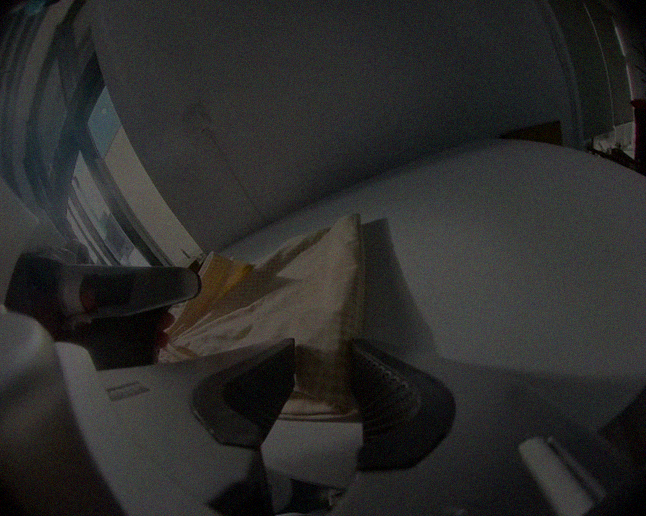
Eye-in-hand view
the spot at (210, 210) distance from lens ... 674 mm
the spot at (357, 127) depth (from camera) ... 493 mm
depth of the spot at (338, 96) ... 439 mm
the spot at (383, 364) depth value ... 71 mm
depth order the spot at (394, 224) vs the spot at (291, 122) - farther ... The spot at (291, 122)
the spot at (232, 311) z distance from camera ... 191 mm
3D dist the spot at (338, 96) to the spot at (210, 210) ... 669 mm
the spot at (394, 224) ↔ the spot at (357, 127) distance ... 471 mm
